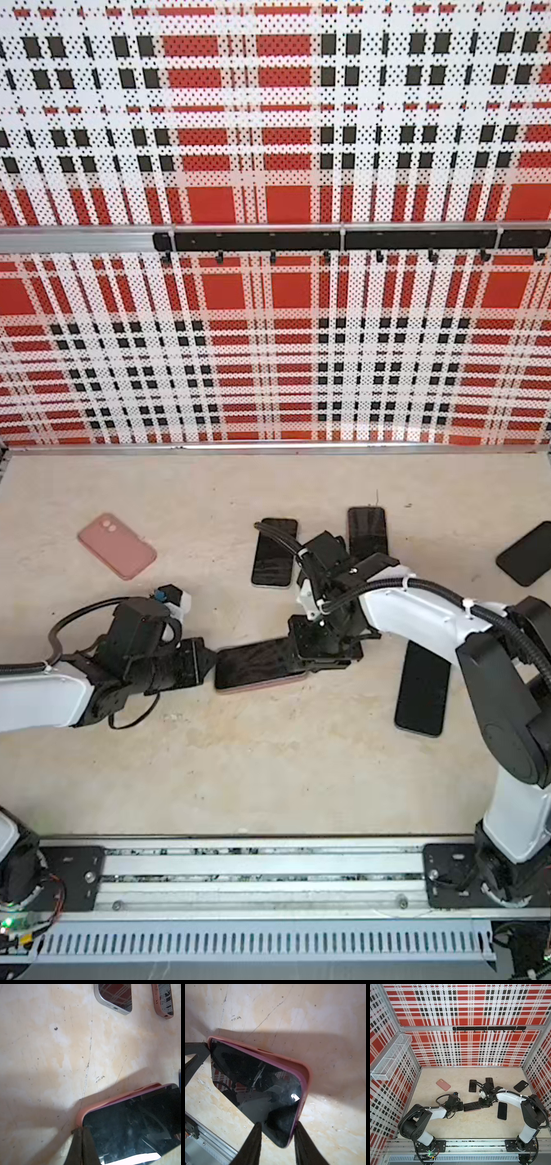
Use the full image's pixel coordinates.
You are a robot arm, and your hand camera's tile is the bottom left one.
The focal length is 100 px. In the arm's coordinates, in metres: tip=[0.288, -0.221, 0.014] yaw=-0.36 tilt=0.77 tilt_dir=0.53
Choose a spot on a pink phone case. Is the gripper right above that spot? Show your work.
Pink phone case: pixel (91, 1107)
Going straight down, the gripper lands at: (74, 1130)
Gap right in the picture ≈ 0.017 m
Gap up in the picture ≈ 0.020 m
Picture right, in the arm's axes = (cos(yaw), sin(yaw)) = (cos(-0.36), sin(-0.36)) = (0.936, -0.352)
Picture up, in the arm's axes = (-sin(yaw), cos(yaw)) = (0.352, 0.936)
Move = gap right × picture right + gap up × picture up = 0.017 × (0.936, -0.352) + 0.020 × (0.352, 0.936) = (0.023, 0.013) m
Goal = tip + move = (0.288, -0.221) + (0.023, 0.013) = (0.311, -0.208) m
Distance to move = √(0.023² + 0.013²) = 0.026 m
Lined up (within 0.02 m)? 0.026 ≥ 0.02, so no
